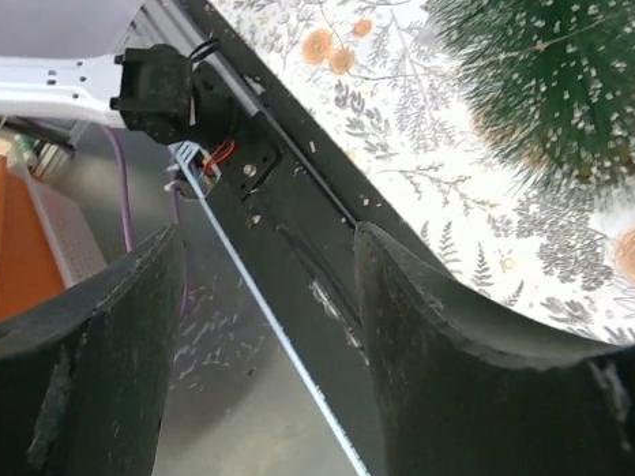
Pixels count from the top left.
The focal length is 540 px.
Centering the tool tip on the tree at <598, 105> calls for a sideways translation of 0.240 m right.
The approach-axis offset between the TCP and the tree at <598, 105> is 0.201 m.
